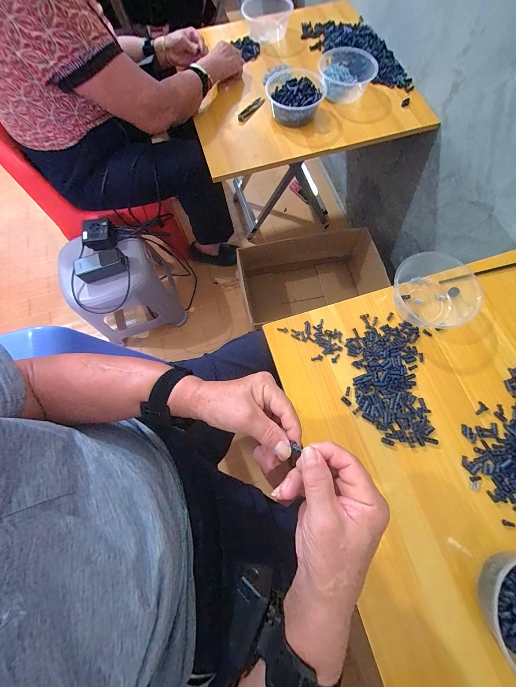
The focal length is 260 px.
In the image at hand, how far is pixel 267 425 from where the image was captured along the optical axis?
271mm

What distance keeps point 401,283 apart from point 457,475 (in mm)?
334

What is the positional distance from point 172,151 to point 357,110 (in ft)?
1.693

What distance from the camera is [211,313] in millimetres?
1071

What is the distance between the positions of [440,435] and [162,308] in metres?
0.822

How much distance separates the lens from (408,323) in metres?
0.478

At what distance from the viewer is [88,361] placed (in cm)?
31.0

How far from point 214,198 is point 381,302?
0.693 meters

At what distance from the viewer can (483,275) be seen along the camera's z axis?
501mm

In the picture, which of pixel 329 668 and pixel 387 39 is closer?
pixel 329 668

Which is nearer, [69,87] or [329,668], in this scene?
[329,668]

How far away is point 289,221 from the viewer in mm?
1158

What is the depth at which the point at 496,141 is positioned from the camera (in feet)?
1.717

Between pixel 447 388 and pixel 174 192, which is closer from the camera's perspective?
pixel 447 388

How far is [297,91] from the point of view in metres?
0.606

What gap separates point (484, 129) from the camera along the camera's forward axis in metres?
0.535

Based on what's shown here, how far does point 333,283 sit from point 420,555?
2.870ft

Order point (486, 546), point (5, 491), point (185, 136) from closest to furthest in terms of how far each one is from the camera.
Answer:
point (5, 491) → point (486, 546) → point (185, 136)

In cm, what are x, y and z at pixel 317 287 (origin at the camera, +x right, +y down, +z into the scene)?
(25.3, -24.7, 107.9)

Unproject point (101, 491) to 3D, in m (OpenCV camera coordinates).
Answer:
(-0.154, 0.142, 0.260)

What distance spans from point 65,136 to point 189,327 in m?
0.666

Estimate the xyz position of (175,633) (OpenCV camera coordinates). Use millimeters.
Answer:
(-98, 338, 325)

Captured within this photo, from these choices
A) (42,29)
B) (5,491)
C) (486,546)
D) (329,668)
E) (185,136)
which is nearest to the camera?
(5,491)
